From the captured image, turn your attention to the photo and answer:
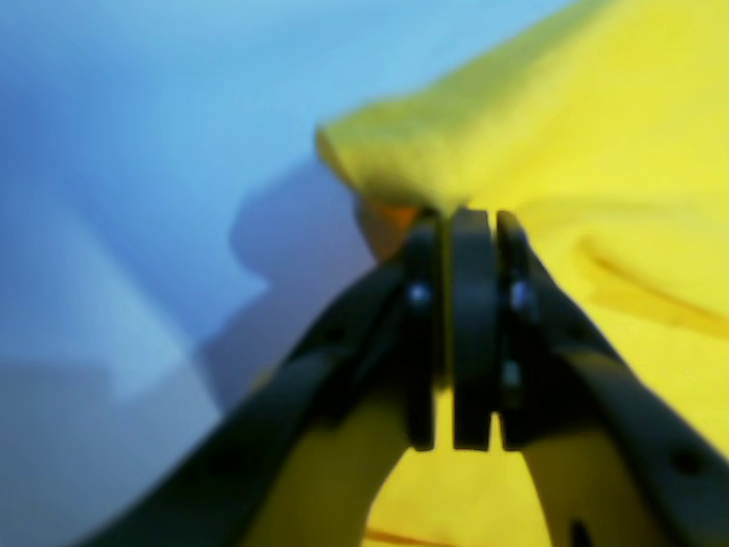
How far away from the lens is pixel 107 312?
7.44 inches

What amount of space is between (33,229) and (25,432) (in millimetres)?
62

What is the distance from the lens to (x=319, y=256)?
0.18m

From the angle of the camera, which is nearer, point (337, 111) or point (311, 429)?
point (311, 429)

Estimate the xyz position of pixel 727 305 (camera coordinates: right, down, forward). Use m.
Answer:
(0.116, 0.010, 0.163)

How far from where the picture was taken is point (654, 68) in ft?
0.54

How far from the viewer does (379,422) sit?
0.09 meters

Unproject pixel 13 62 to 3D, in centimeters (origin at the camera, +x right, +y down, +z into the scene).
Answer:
(-10.6, -6.5, 19.2)

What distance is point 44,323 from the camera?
0.623ft

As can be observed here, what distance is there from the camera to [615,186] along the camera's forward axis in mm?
167

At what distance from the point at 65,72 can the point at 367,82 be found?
0.09 m

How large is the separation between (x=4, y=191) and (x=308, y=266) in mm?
94

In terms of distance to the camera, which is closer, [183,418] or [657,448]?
[657,448]

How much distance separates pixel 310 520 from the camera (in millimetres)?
73

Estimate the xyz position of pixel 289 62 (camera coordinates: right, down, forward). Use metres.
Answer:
(-0.023, -0.068, 0.189)

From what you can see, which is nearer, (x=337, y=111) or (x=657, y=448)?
(x=657, y=448)

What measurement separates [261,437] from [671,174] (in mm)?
157

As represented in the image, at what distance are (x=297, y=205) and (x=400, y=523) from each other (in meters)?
0.10

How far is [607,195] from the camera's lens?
167 mm

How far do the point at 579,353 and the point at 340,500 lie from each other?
0.134 ft

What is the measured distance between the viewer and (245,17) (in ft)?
0.62
